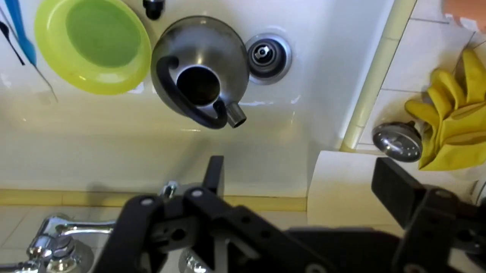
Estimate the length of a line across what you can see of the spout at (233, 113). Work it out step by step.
Real size: about 4.3 cm
Endpoints: (228, 105), (240, 125)
Apparent size = sqrt((240 - 228)^2 + (125 - 105)^2) = 23 px
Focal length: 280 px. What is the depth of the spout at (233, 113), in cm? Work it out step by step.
Distance from the camera = focal length * real size / apparent size = 280 * 4.3 / 23 = 52.3 cm
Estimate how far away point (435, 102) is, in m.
0.43
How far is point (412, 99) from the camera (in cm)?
46.4
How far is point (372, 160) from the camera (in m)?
0.53
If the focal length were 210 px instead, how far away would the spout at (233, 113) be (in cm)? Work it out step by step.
Distance from the camera = focal length * real size / apparent size = 210 * 4.3 / 23 = 39.3 cm
